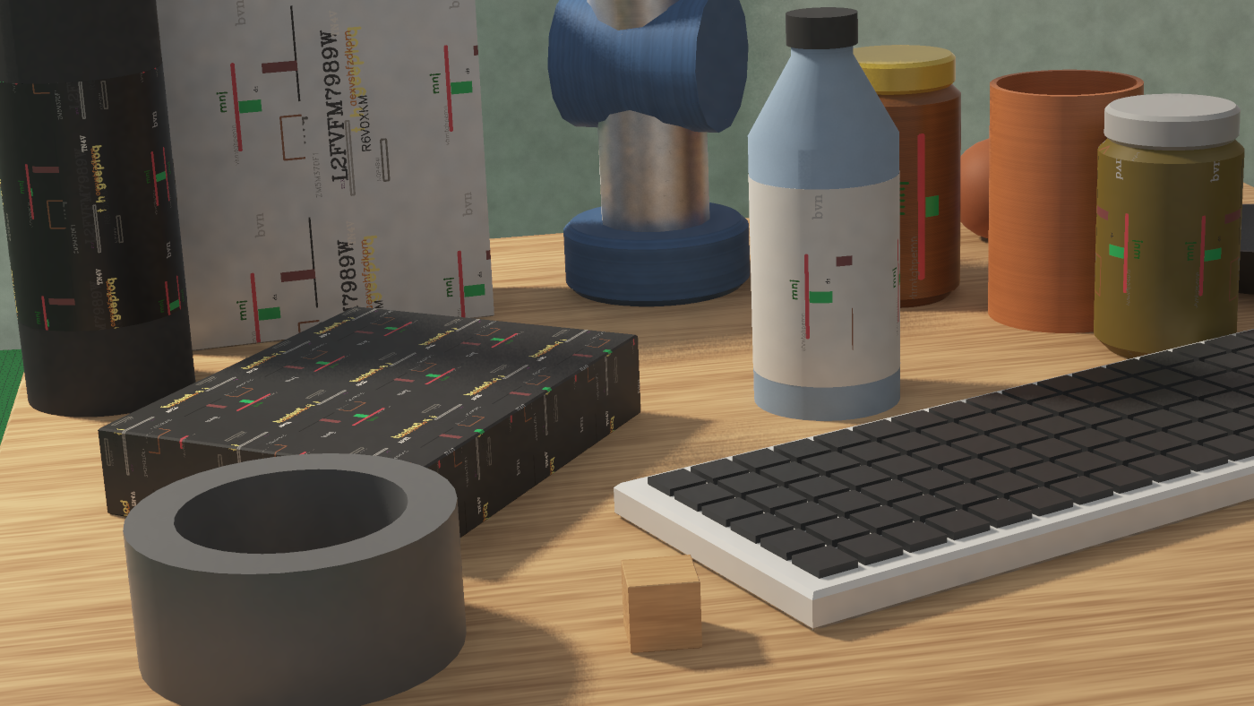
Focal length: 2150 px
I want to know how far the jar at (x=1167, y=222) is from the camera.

0.948 m

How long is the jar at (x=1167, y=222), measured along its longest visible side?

0.115 m

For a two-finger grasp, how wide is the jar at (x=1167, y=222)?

0.063 m

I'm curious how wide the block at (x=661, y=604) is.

0.025 m

